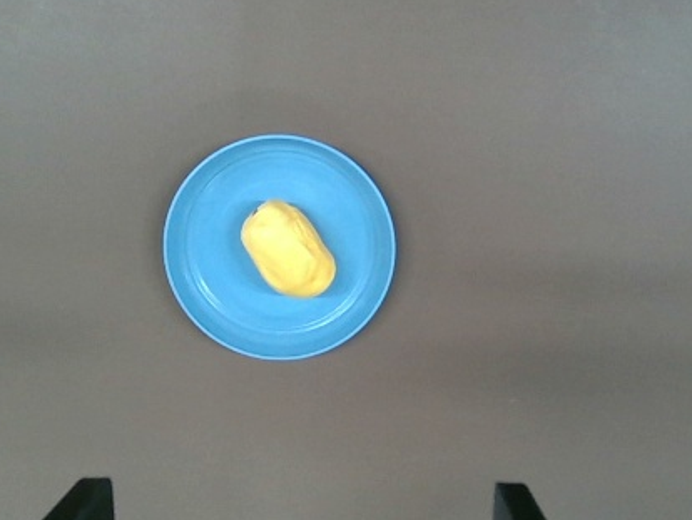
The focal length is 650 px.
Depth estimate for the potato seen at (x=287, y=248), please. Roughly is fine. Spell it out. Five hundred twenty-eight millimetres.
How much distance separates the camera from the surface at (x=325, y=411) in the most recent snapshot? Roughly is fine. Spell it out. Six hundred thirteen millimetres.
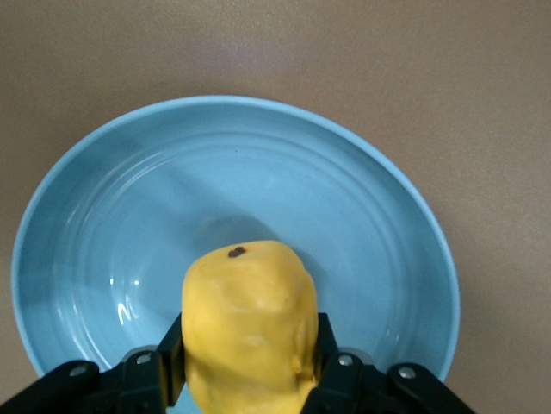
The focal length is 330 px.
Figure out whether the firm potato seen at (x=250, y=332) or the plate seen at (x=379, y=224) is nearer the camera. The firm potato.
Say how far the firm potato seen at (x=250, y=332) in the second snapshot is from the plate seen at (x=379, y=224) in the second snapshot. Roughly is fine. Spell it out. Seventy-three millimetres.
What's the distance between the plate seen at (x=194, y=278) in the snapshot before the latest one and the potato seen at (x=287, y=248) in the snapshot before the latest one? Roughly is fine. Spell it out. One hundred one millimetres.
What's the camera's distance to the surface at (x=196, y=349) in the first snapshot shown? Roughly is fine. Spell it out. Five hundred ninety-seven millimetres.
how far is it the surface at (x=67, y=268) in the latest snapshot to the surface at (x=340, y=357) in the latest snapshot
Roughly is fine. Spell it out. One hundred thirty-three millimetres.
